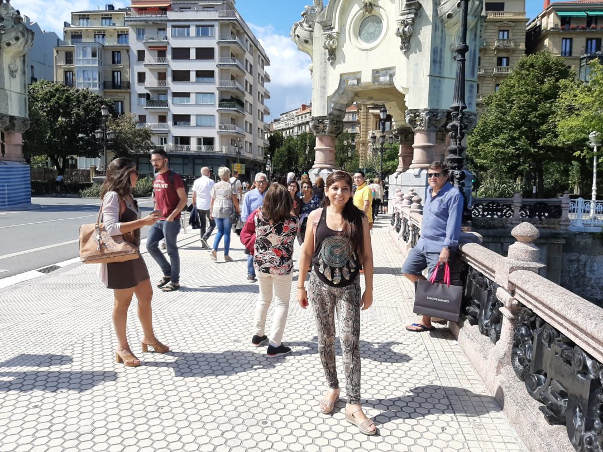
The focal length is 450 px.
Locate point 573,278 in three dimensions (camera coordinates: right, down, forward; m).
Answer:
(12.74, 2.47, 21.08)

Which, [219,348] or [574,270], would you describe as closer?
[219,348]

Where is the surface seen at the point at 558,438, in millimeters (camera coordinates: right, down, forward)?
(1484, 1232, 2605)

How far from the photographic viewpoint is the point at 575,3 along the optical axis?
5006 centimetres

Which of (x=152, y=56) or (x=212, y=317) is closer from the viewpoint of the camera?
(x=212, y=317)

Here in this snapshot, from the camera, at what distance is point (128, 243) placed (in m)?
3.90

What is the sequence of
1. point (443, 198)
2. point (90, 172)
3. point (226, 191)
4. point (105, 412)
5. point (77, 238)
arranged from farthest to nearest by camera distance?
point (90, 172), point (77, 238), point (226, 191), point (443, 198), point (105, 412)

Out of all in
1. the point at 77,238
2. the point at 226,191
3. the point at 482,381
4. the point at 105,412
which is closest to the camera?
the point at 105,412

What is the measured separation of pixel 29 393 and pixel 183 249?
713cm

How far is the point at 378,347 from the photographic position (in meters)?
4.66

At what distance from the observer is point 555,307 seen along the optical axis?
8.64ft

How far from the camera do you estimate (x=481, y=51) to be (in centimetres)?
5075

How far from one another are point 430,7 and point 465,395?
1167 cm

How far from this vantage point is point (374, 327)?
527cm

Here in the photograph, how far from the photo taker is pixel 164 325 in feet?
17.1

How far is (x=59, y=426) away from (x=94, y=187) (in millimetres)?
36421

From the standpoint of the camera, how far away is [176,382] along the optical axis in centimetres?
379

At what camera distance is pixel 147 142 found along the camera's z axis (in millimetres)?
47062

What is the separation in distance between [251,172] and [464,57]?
187 ft

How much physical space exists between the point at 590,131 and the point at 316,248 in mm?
25953

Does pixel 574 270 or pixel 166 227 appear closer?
pixel 166 227

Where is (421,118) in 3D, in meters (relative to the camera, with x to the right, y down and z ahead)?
(3.42, -3.07, 12.86)

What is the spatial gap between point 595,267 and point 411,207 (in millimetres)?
15312
